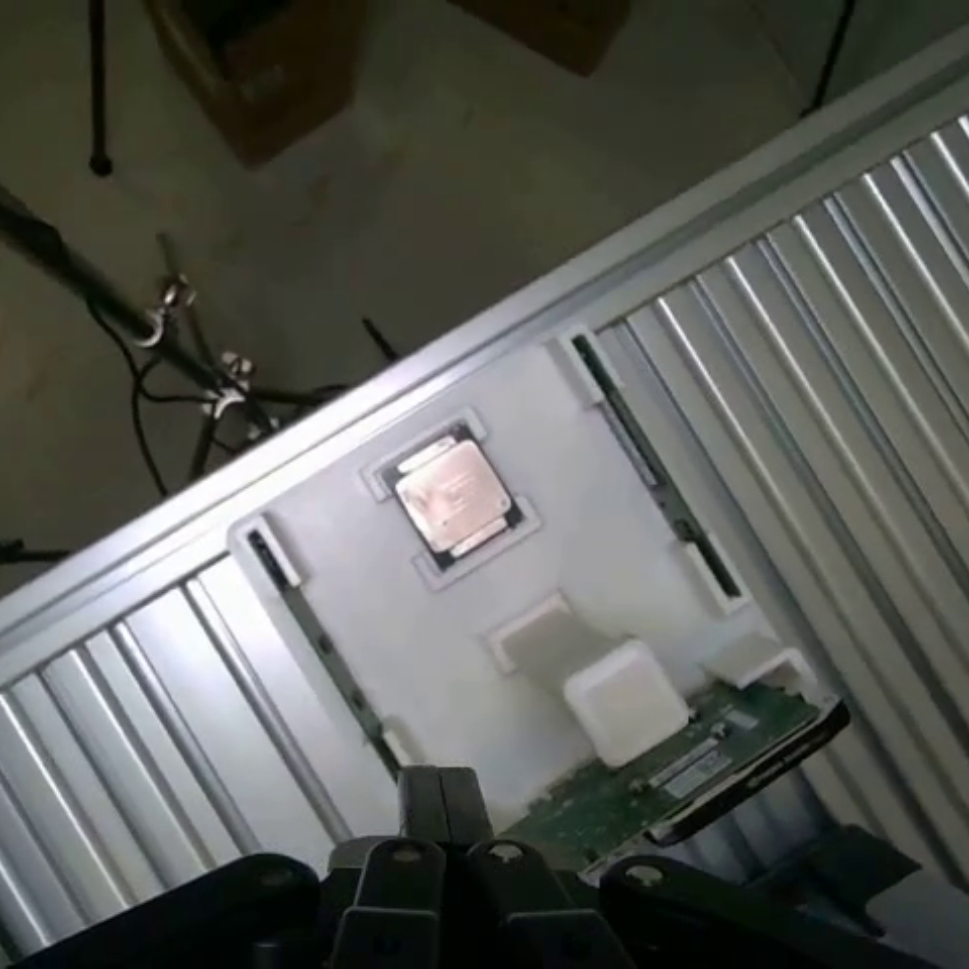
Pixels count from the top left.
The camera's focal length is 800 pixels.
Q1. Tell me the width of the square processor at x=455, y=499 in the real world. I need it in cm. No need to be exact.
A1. Looks like 4 cm.

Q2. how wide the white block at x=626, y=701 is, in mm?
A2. Somewhere near 28 mm.

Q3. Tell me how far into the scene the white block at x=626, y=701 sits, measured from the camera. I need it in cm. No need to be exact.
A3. Somewhere near 23 cm.

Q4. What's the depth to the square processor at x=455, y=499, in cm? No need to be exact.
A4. It's about 36 cm away.

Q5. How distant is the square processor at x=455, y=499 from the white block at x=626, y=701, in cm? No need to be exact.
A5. I get 15 cm.

